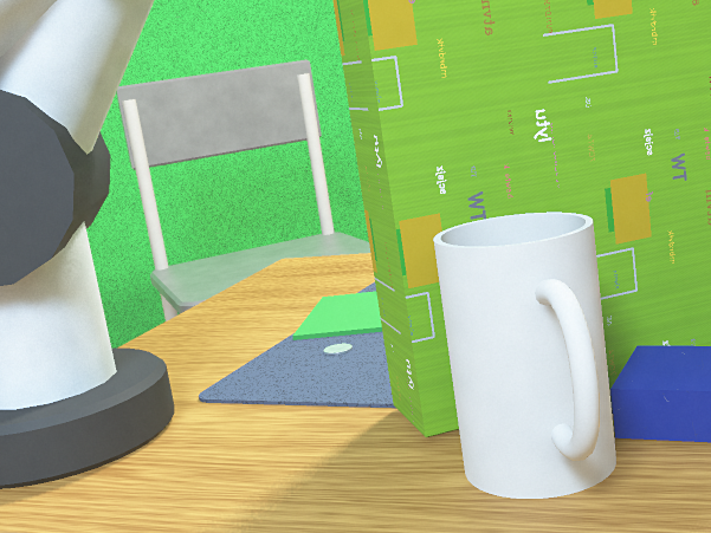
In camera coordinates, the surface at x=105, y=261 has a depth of 284.9 centimetres.
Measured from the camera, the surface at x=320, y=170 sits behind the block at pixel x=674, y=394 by 172.8 centimetres.
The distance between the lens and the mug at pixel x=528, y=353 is 39.5 centimetres.
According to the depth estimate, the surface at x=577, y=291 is 39.6 centimetres from the camera.
